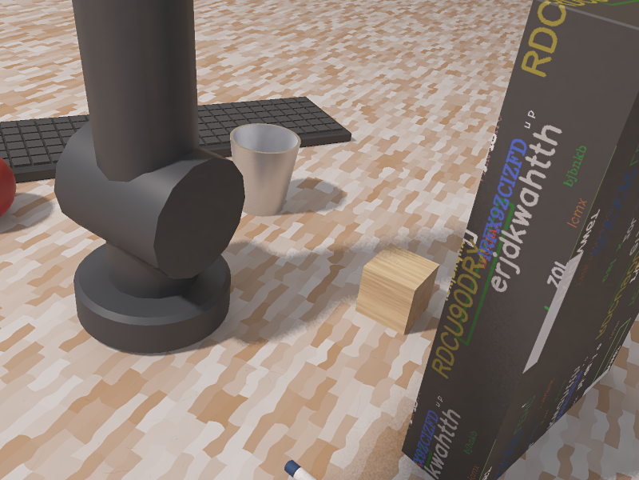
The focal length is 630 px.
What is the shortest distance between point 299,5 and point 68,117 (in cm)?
80.8

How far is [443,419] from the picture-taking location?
38.7 centimetres

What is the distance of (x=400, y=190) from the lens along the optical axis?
0.744m

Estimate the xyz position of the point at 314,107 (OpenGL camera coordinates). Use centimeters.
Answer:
(-0.7, 18.4, -88.1)

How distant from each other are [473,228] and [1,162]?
44.7cm

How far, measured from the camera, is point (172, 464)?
398 millimetres

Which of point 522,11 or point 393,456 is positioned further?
point 522,11

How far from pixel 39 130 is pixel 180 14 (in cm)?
43.1

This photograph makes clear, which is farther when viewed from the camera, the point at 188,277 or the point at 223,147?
the point at 223,147

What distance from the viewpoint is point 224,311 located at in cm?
50.6

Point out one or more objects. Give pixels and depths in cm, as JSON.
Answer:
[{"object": "cup", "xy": [264, 166], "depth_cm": 61.6}, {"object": "cube", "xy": [396, 288], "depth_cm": 51.2}]

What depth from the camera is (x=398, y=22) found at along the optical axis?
140.7 cm

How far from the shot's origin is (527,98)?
0.929ft

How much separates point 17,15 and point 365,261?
34.46 inches

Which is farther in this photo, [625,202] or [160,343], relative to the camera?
[160,343]

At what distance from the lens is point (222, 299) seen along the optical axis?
49.3 centimetres

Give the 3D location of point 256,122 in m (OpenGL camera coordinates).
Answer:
(-0.081, 0.152, -0.816)

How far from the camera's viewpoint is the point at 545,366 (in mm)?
361
